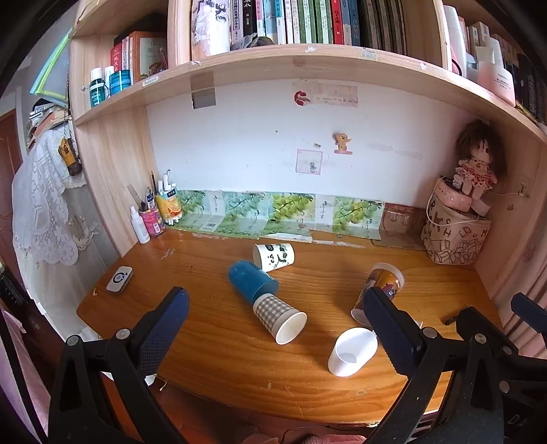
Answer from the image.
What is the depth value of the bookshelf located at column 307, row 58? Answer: ~20.3 cm.
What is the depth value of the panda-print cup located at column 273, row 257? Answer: ~46.8 cm.
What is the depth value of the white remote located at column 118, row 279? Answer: ~45.0 cm.
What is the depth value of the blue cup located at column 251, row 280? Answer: ~40.4 cm.
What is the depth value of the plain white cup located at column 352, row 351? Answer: ~25.9 cm.
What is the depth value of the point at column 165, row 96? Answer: ~45.2 cm.
